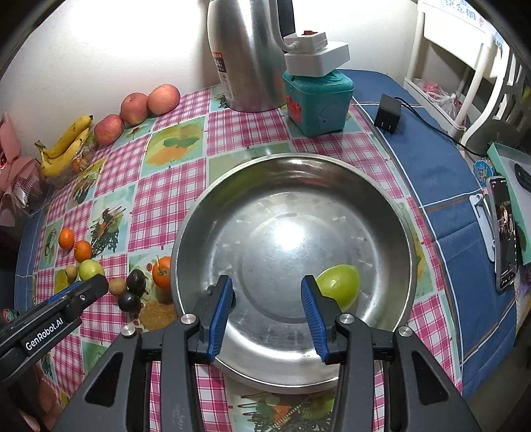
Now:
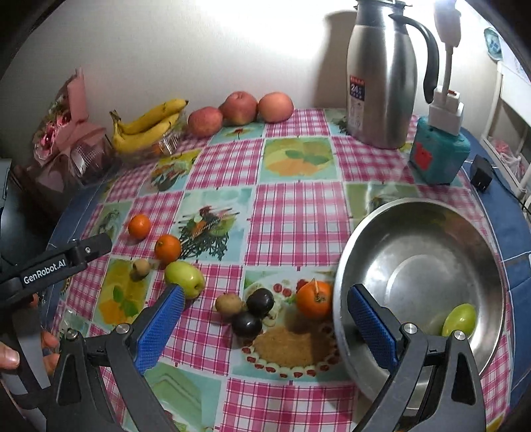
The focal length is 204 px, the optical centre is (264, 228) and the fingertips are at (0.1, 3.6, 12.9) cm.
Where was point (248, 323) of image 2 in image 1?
[128, 300]
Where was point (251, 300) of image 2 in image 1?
[127, 281]
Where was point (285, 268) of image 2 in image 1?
[154, 249]
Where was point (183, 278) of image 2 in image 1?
[86, 272]
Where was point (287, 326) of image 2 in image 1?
[158, 299]
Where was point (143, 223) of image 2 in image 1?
[67, 235]
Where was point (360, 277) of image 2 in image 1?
[205, 248]
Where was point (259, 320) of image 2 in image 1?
[136, 296]
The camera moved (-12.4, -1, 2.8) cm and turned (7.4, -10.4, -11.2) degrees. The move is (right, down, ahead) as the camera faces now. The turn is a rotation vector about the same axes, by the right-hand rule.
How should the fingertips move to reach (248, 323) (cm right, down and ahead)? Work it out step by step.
Same point in image 1: (128, 300)
Lens distortion: too large to triangulate
Estimated depth ≈ 17.1 cm
Right of the camera ≈ -1.5 cm
Down from the camera ≈ 8.6 cm
From the fingertips = (right, down, depth) - fingertips = (-1.5, 8.6, 17.1) - (0.1, 3.6, 12.9) = (-1.6, 5.0, 4.2) cm
Between the fingers? no
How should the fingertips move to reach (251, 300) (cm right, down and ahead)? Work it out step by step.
Same point in image 1: (127, 281)
Lens distortion: too large to triangulate
Estimated depth ≈ 18.6 cm
Right of the camera ≈ -1.2 cm
Down from the camera ≈ 6.9 cm
From the fingertips = (right, down, depth) - fingertips = (-1.2, 6.9, 18.6) - (0.1, 3.6, 12.9) = (-1.3, 3.3, 5.7) cm
Between the fingers? no
